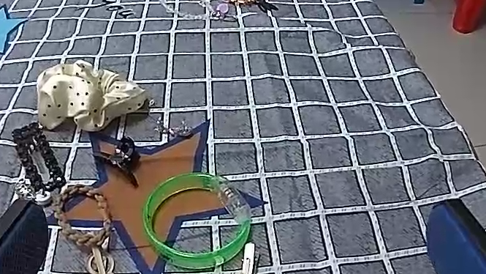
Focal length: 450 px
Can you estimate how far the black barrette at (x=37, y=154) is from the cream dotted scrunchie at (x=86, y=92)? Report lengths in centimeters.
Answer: 7.1 centimeters
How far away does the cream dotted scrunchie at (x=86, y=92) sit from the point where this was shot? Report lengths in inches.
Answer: 14.3 inches
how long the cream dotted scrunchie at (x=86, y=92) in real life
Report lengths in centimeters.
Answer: 10.2 centimeters
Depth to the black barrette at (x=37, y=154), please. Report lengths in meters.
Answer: 0.359 meters
